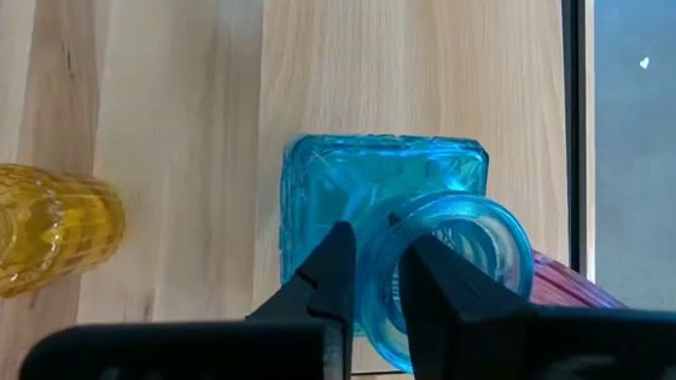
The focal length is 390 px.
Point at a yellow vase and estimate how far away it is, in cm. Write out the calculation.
Position in the image: (33, 220)
Edge pixels: (33, 168), (33, 288)
Size in pixels = 288 - 168 = 120 px
Physical size ≈ 5.4 cm
Distance = focal length · physical size / size in pixels = 390 · 5.4 / 120 = 17.6 cm
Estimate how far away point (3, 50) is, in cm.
24.2
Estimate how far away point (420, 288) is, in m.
0.078
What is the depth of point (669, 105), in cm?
134.9
